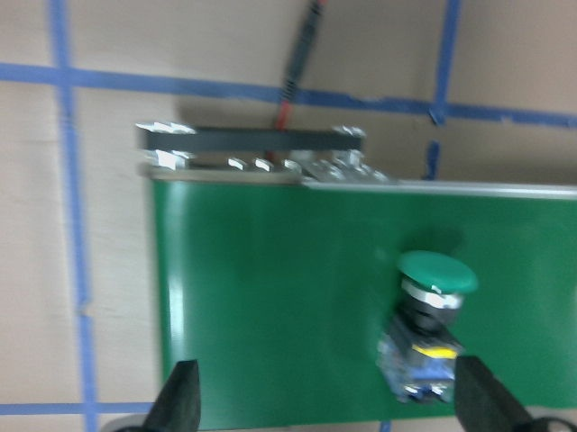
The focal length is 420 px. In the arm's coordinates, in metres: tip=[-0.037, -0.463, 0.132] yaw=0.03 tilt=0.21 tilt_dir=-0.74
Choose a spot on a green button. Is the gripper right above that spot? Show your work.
Green button: at (437, 272)
Going straight down, the gripper lands at: (294, 287)
Offset right in the image ≈ 0.076 m
Offset up in the image ≈ 0.009 m
Image right, in the arm's axes = (cos(yaw), sin(yaw)) = (cos(0.03), sin(0.03)) = (1.000, 0.030)
Image up, in the arm's axes = (-sin(yaw), cos(yaw)) = (-0.030, 1.000)
Move = offset right · image right + offset up · image up = 0.076 · (1.000, 0.030) + 0.009 · (-0.030, 1.000) = (0.076, 0.011) m
Target = tip + move = (-0.037, -0.463) + (0.076, 0.011) = (0.039, -0.452) m
Distance to move = √(0.076² + 0.011²) = 0.077 m
Lined up (within 0.02 m)? 0.077 ≥ 0.02, so no
